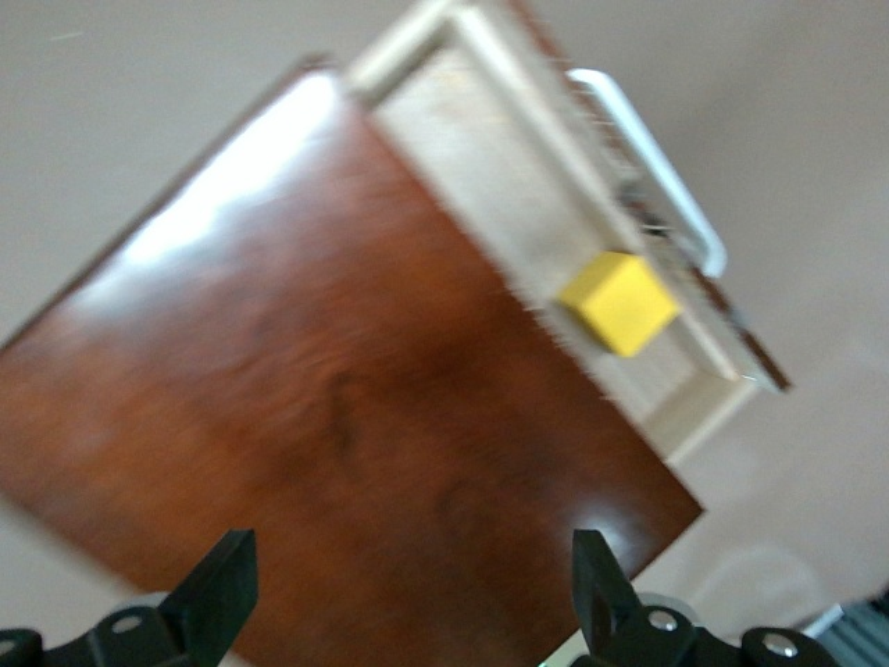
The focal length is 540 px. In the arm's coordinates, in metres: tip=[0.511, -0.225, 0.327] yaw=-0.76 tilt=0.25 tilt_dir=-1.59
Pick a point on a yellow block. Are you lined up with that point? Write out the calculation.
Yellow block: at (618, 298)
Where the gripper would land: (388, 396)
Offset right in the image ≈ 0.155 m
Offset up in the image ≈ 0.034 m
Image right, in the arm's axes = (cos(yaw), sin(yaw)) = (cos(-0.76), sin(-0.76)) = (0.725, -0.689)
Image up, in the arm's axes = (-sin(yaw), cos(yaw)) = (0.689, 0.725)
Move = offset right · image right + offset up · image up = 0.155 · (0.725, -0.689) + 0.034 · (0.689, 0.725) = (0.136, -0.082) m
Target = tip + move = (0.511, -0.225) + (0.136, -0.082) = (0.647, -0.307) m
Length of the move = √(0.136² + (-0.082)²) = 0.159 m
Lined up (within 0.02 m)? 0.159 ≥ 0.02, so no
